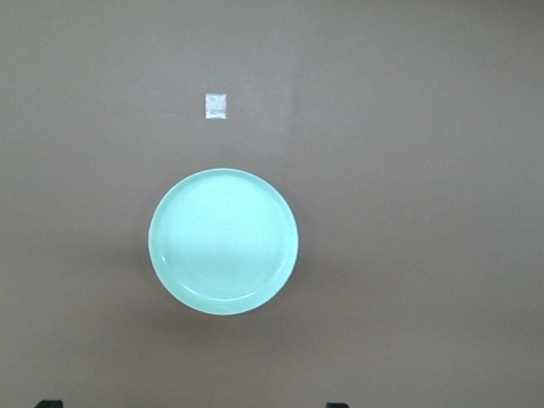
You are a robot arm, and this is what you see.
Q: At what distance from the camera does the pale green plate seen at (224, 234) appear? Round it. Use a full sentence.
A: Seen from the camera, the pale green plate seen at (224, 234) lies at a depth of 0.56 m.
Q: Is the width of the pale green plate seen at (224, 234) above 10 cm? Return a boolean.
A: True
